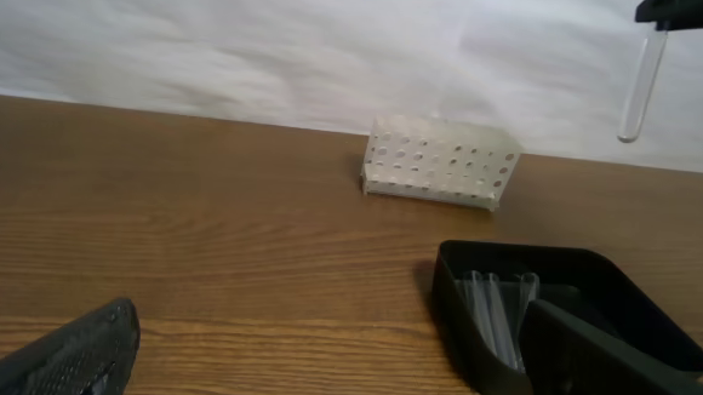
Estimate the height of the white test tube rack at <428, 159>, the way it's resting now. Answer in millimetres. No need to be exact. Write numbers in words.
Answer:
Ninety-one millimetres
